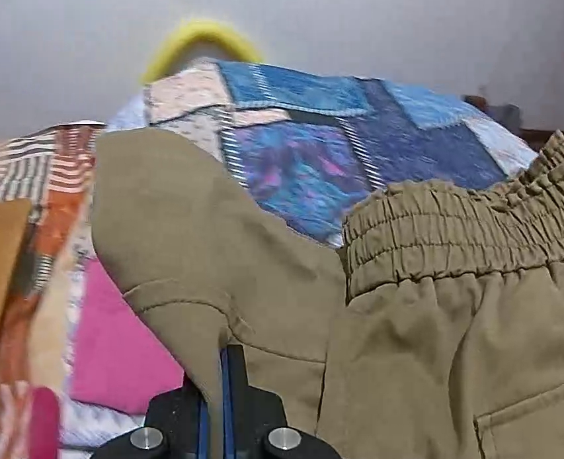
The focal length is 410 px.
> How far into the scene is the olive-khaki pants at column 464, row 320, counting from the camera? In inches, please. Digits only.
6.2
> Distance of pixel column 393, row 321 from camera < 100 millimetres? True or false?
false
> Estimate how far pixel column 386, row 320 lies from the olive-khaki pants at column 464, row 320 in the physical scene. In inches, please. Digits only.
1.6
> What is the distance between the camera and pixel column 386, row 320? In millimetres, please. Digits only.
145
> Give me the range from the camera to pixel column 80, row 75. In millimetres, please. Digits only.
1215
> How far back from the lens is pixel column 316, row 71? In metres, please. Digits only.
1.462
